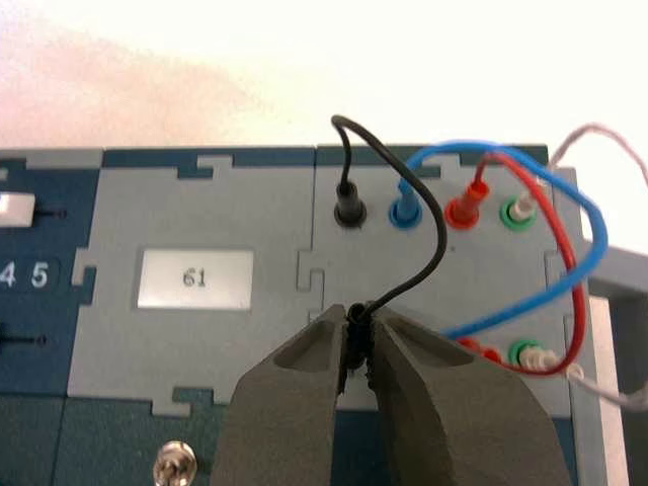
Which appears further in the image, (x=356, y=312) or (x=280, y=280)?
(x=280, y=280)

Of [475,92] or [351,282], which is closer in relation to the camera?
[351,282]

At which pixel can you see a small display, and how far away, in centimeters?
(195,276), 18.8 centimeters

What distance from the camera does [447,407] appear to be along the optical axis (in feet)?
0.24

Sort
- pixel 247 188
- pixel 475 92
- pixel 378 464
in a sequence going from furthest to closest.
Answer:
pixel 475 92, pixel 247 188, pixel 378 464

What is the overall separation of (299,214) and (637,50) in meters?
0.27

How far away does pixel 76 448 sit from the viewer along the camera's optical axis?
0.18 meters

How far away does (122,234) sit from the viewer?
19.5 centimetres

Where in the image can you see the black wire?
(438, 242)

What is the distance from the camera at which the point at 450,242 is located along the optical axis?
0.18 metres

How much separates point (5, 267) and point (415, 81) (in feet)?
0.85

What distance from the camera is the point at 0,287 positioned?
19.5 centimetres

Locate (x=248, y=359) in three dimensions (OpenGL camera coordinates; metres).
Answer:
(-0.031, -0.048, -0.178)

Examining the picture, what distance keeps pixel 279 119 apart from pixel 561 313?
0.698 feet

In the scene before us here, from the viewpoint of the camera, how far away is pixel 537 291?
172mm

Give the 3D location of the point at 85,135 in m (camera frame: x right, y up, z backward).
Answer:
(-0.171, 0.078, -0.310)

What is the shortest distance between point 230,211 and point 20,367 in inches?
4.39

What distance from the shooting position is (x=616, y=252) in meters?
0.17

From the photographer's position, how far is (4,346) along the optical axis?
0.19m
